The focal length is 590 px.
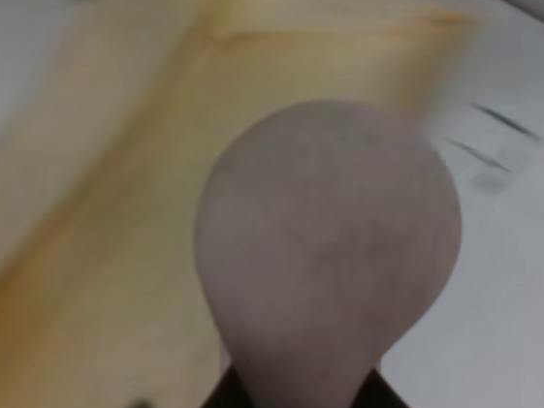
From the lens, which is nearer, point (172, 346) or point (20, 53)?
point (172, 346)

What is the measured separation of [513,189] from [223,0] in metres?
0.246

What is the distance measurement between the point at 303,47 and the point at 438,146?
12.0 centimetres

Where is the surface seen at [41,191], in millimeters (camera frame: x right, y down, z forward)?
(-165, -9, 427)

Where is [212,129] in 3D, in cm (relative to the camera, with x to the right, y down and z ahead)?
(-4.2, -5.3, 41.6)

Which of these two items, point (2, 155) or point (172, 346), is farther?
point (2, 155)

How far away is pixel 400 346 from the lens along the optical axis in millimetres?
353

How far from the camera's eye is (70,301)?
1.312 feet

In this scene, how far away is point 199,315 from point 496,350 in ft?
0.592

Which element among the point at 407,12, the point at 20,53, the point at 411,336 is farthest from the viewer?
the point at 20,53

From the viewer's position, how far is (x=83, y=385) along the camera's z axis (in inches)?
15.05

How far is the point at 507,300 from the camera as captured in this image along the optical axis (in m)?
0.349

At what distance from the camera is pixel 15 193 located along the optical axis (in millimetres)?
430

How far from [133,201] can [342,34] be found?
18.8 cm

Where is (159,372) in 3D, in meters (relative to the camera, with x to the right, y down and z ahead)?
(-0.071, 0.106, 0.376)

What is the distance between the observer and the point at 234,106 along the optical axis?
41.8cm

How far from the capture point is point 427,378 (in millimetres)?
344

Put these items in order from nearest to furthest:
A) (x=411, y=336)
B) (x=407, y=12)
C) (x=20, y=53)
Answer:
(x=411, y=336) → (x=407, y=12) → (x=20, y=53)

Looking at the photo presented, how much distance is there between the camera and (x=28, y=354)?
15.53 inches

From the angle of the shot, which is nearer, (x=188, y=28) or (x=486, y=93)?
(x=486, y=93)

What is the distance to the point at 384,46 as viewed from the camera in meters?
0.409

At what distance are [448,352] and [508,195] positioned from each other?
0.104 metres

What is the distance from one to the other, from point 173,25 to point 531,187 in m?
0.277
